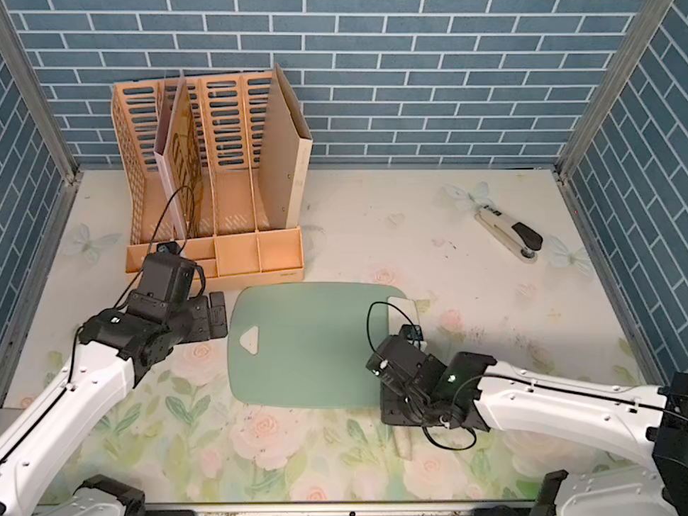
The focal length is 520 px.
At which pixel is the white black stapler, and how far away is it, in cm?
(525, 242), 105.2 cm
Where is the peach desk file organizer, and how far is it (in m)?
(218, 170), 1.206 m
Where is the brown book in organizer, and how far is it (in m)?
(177, 142), 0.901 m
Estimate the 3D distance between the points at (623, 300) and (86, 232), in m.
1.124
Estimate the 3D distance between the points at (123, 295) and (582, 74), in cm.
99.5
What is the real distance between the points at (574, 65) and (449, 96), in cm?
25.1
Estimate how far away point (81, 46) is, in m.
1.022
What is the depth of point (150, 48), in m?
1.030
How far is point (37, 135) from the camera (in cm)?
114.5
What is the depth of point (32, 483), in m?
0.439
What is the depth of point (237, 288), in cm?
101.8
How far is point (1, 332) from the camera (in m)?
1.003
